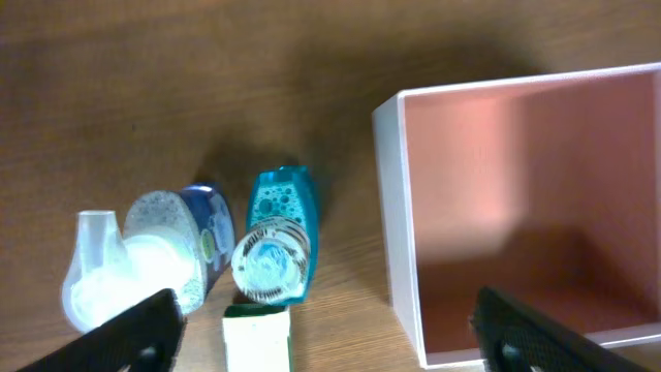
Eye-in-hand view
How far forward, along the gripper's axis, is the box near (520, 168) from the tips of the jaws? Give it in metres. Number only. 0.220
What direction, left or right, puts the gripper in line with the box near (520, 168)? right
